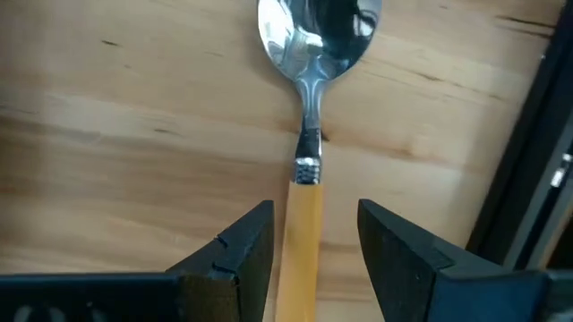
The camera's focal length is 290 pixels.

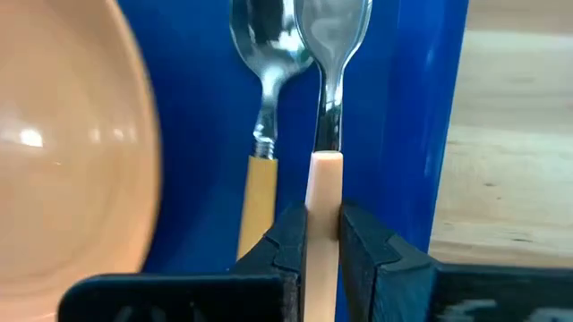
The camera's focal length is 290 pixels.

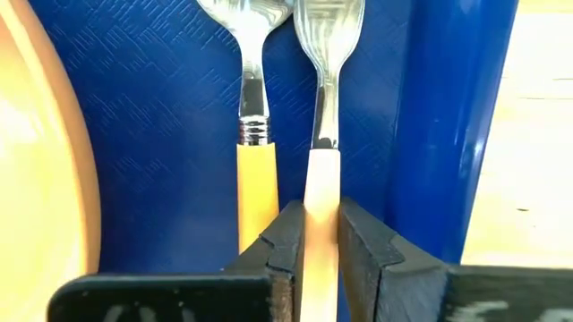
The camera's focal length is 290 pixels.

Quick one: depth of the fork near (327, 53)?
~0.096 metres.

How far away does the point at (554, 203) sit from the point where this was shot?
~0.114 metres.

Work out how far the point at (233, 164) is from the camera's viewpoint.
~0.117 metres.

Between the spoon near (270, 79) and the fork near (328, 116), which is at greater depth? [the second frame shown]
The spoon.

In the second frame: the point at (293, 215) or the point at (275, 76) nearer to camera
The point at (293, 215).

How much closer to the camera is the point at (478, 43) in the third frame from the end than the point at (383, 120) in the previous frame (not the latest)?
0.024 metres.

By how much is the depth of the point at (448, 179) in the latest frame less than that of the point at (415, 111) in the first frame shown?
0.033 metres.

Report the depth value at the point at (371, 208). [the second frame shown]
~0.152 metres.

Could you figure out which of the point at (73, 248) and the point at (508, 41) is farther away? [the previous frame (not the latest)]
The point at (73, 248).

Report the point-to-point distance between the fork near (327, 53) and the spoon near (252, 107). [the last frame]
~0.031 metres.

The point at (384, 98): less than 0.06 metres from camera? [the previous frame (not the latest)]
No.

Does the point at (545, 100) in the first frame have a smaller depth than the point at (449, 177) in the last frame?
No.

